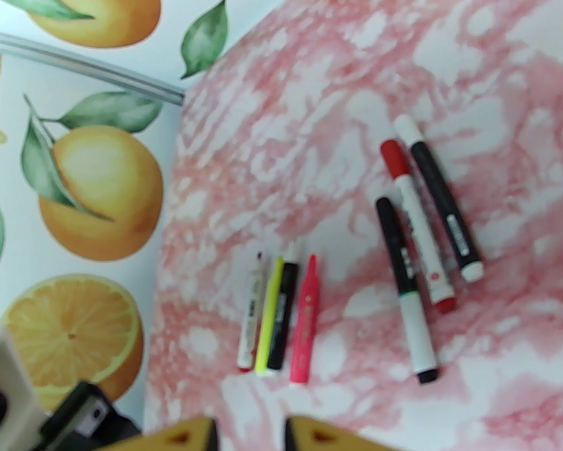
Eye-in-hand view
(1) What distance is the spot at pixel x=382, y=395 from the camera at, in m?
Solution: 0.286 m
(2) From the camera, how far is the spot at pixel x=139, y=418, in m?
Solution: 0.729 m
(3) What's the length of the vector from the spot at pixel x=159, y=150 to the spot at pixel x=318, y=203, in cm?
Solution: 55.4 cm
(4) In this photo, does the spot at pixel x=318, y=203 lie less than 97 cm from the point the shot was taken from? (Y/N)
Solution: Y
